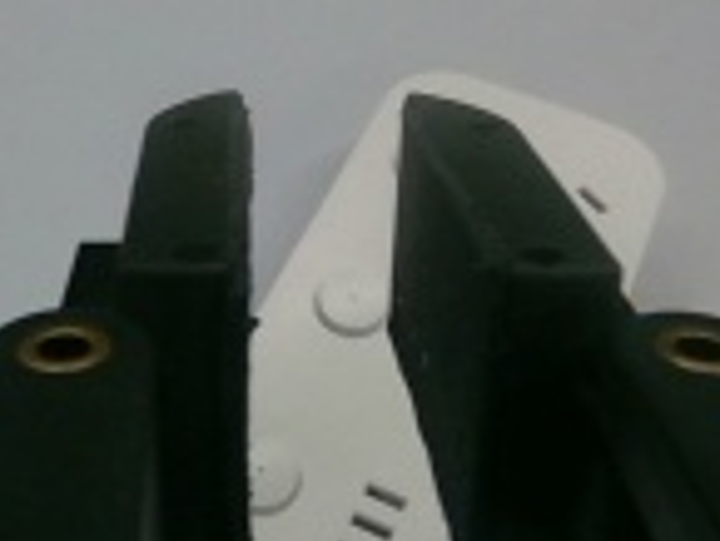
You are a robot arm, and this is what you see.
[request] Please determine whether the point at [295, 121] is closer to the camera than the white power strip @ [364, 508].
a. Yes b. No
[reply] b
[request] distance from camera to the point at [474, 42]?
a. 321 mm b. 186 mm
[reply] a
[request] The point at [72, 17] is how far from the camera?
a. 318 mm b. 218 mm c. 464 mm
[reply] a
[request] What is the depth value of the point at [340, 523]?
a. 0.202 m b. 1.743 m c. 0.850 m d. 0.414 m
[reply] a
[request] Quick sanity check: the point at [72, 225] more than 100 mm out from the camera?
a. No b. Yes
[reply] b
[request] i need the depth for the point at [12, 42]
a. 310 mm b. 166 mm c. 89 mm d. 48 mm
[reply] a
